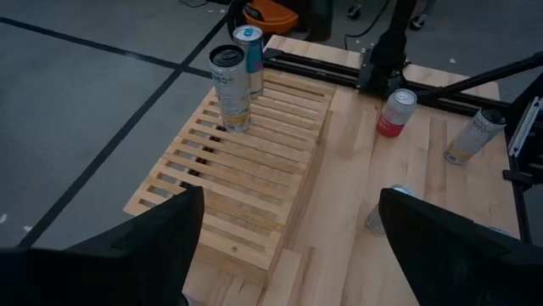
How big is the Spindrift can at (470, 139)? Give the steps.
Real span ≈ 15.5 cm
Opposite edges: (449, 161), (498, 112)
Span in pixels = √((498 - 449)² + (161 - 112)²) = 69 px
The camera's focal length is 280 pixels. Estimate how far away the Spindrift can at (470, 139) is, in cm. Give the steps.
Distance = focal length × real span / span in pixels = 280 × 15.5 / 69 = 62.9 cm
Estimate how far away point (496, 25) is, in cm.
254.5
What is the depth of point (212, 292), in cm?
52.0
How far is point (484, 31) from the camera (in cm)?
248.7
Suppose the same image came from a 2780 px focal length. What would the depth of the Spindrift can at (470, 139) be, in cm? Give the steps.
Distance = focal length × real span / span in pixels = 2780 × 15.5 / 69 = 624.5 cm
